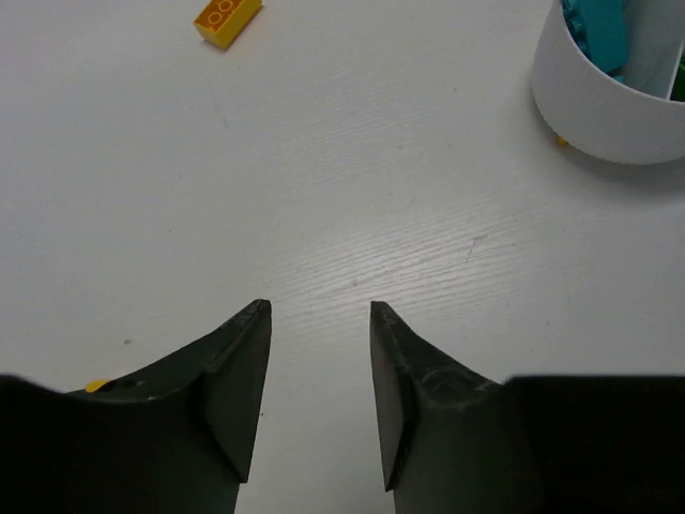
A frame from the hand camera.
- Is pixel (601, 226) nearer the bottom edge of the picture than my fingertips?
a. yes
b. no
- b.
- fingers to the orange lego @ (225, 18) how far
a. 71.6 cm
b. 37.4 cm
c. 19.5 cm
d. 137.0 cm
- b.
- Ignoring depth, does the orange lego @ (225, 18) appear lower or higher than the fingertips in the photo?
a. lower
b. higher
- b.
